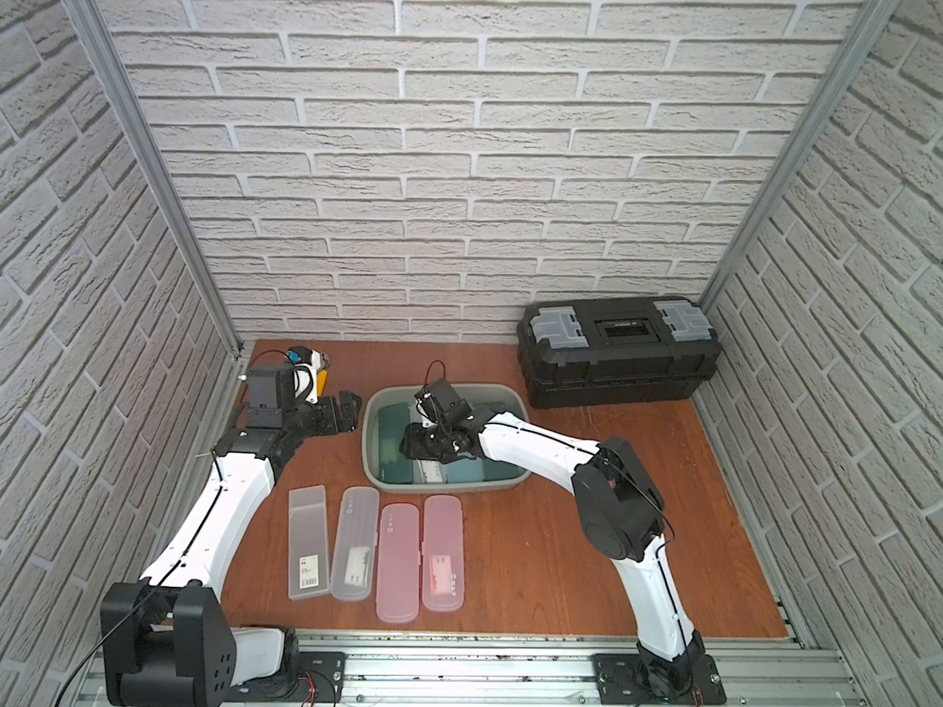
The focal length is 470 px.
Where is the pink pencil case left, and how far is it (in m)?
(398, 586), 0.841 m
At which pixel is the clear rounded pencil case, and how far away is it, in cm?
(355, 576), 84.5 cm
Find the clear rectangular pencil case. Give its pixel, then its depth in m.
(308, 556), 0.860 m
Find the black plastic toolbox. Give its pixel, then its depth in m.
(581, 354), 0.986 m
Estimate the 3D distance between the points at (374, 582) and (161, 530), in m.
0.47
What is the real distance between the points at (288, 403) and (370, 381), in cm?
54.3
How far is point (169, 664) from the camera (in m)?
0.42
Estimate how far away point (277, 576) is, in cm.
86.1
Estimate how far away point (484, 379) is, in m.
1.17
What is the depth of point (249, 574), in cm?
86.3
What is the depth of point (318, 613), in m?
0.82
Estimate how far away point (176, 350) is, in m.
1.00
